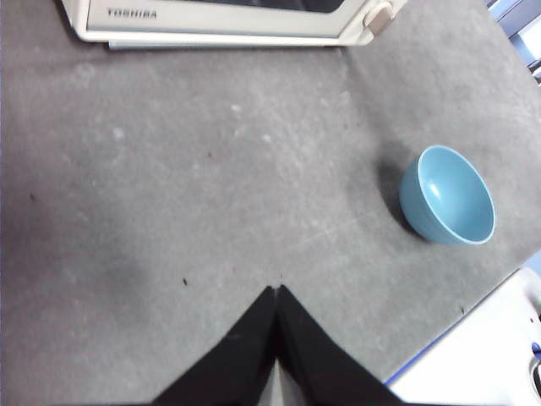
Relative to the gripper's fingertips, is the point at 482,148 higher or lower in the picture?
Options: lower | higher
higher
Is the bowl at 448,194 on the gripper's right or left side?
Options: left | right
right
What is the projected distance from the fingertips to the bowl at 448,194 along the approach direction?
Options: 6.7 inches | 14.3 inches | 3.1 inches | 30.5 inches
14.3 inches
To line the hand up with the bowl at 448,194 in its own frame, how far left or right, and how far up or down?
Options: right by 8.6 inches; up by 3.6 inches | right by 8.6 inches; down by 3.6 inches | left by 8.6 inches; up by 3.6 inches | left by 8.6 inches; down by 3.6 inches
right by 8.6 inches; down by 3.6 inches
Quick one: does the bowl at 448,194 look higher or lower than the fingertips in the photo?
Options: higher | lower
higher
